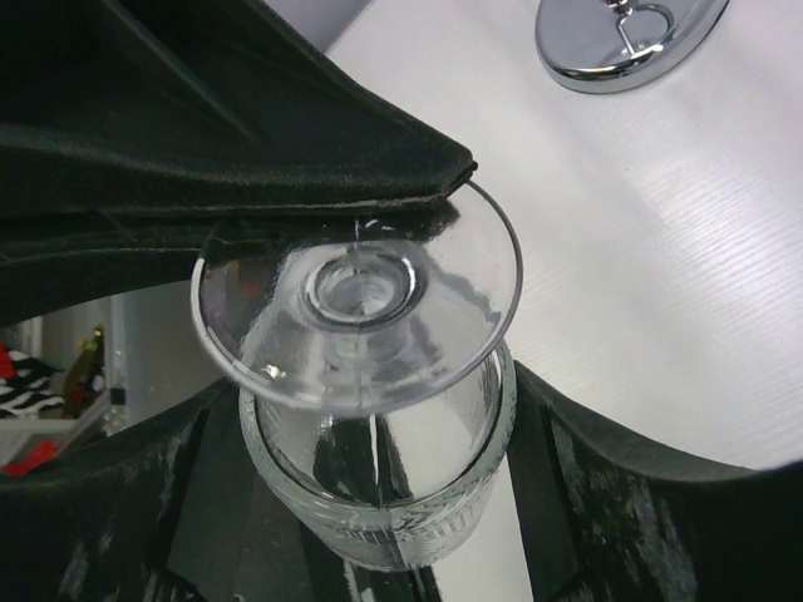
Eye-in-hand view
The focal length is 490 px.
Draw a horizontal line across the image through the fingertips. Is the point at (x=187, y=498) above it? no
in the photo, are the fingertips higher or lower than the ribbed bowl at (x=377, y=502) higher
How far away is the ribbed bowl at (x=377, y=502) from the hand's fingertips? 1.9 inches
